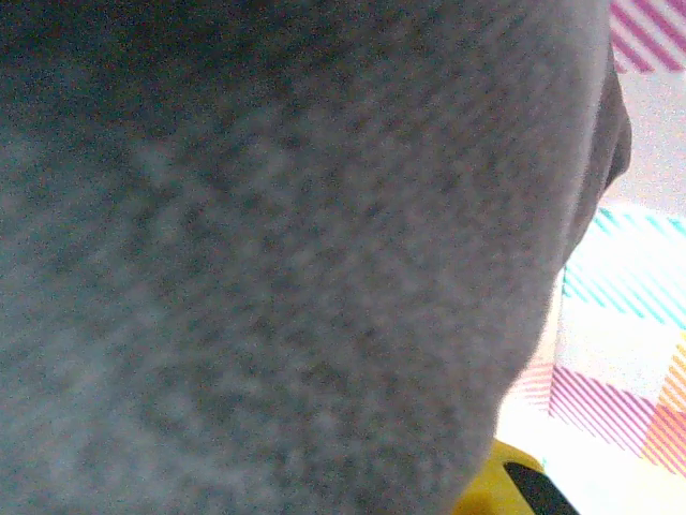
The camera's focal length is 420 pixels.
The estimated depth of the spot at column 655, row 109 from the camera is 23 centimeters.
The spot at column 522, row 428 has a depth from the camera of 37 centimeters.
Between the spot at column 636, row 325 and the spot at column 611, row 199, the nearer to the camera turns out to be the spot at column 611, row 199.
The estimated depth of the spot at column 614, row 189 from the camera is 27 centimeters.
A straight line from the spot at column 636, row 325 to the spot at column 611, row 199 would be 11 centimeters long.
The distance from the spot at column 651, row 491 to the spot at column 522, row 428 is 18 centimeters.
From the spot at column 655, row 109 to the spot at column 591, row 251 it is 11 centimeters.
